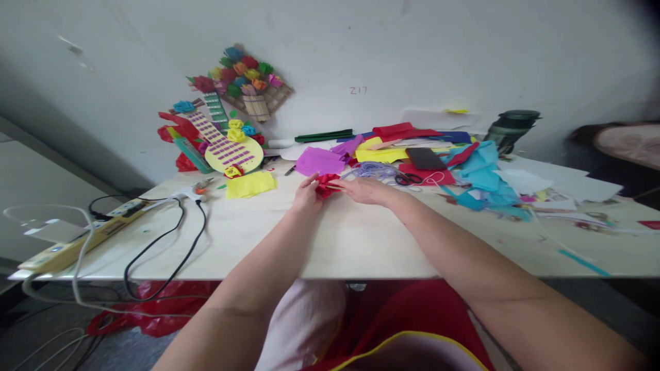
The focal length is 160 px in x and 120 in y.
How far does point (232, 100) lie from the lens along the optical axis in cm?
64.3

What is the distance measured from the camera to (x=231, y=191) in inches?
18.31

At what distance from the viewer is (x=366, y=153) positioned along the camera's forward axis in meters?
0.560

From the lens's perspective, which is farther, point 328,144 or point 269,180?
point 328,144

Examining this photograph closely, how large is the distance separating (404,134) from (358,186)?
464 millimetres

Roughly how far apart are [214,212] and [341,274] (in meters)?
0.350

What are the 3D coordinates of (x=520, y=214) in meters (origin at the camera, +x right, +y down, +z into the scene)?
(0.383, 0.079, 0.314)

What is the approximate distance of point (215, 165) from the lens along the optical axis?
557mm

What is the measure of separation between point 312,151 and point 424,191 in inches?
14.93

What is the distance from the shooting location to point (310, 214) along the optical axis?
321mm

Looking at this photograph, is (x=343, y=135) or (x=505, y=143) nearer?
(x=505, y=143)

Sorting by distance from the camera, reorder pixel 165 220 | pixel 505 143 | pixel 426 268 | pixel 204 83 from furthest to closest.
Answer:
pixel 204 83 > pixel 505 143 > pixel 165 220 > pixel 426 268

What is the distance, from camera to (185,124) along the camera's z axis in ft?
1.864

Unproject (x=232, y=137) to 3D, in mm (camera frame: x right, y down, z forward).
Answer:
(-313, -211, 549)

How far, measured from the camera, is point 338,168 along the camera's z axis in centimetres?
53.0

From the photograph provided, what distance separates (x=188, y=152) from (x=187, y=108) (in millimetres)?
209

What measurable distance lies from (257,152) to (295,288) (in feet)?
1.738

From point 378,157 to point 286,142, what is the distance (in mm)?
406

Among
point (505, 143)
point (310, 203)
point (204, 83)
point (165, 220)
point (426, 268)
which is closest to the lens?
point (426, 268)

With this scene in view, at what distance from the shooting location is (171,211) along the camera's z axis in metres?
0.431

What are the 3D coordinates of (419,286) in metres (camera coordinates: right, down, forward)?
(0.177, 0.255, 0.301)

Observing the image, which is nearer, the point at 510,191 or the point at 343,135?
the point at 510,191

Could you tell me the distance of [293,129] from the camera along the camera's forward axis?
747 mm
